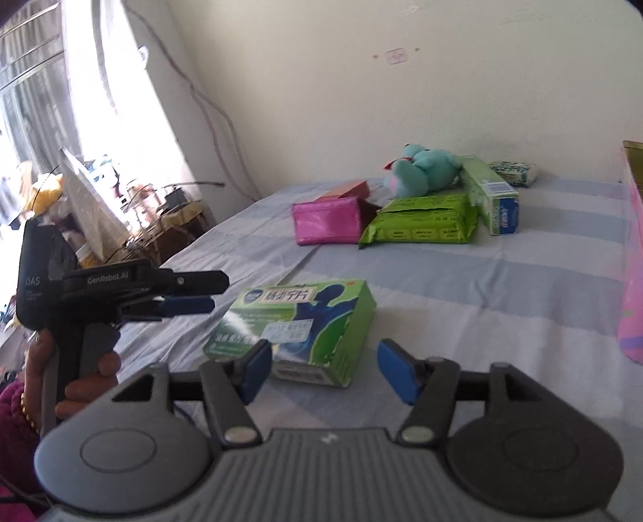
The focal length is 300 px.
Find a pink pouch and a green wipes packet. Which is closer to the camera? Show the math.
Pink pouch: pixel (326, 224), depth ≈ 33.7 cm
Green wipes packet: pixel (422, 222), depth ≈ 27.4 cm
Compare the depths: 27.4 < 33.7
Closer: green wipes packet
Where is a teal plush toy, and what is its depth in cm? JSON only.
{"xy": [422, 168], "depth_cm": 35.2}
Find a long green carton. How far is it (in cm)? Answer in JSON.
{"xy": [494, 196], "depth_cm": 23.7}
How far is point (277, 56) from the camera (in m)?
0.48
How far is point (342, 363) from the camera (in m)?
0.17
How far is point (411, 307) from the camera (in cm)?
21.7
